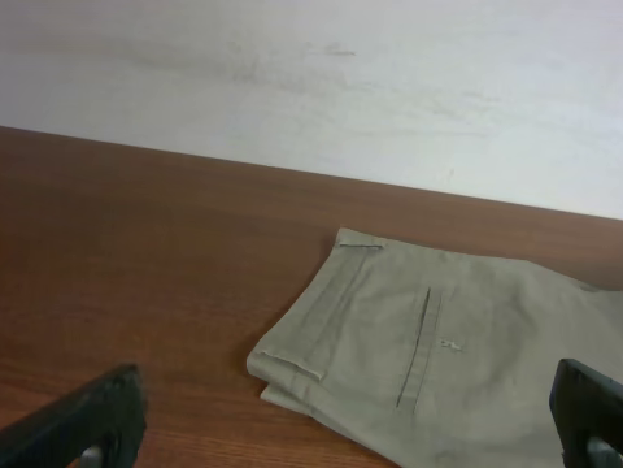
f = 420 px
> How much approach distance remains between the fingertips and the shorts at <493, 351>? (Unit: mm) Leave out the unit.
208
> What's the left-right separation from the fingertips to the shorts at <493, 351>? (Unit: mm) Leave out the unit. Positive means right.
+120
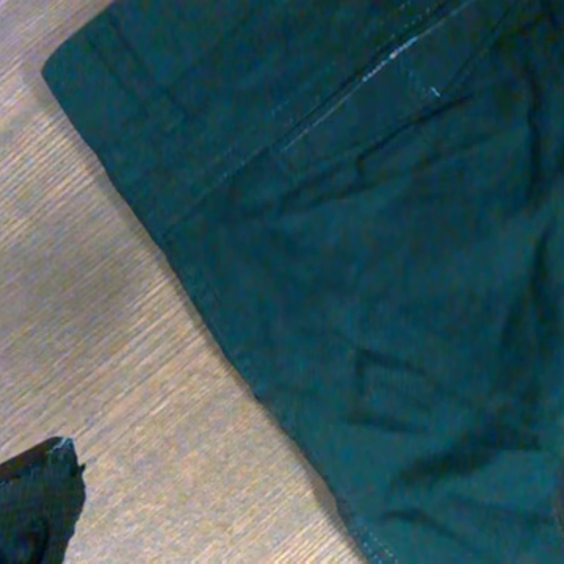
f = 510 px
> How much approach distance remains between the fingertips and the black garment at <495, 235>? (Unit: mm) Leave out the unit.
151
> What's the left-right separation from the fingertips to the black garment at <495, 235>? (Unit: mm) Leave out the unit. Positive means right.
+81
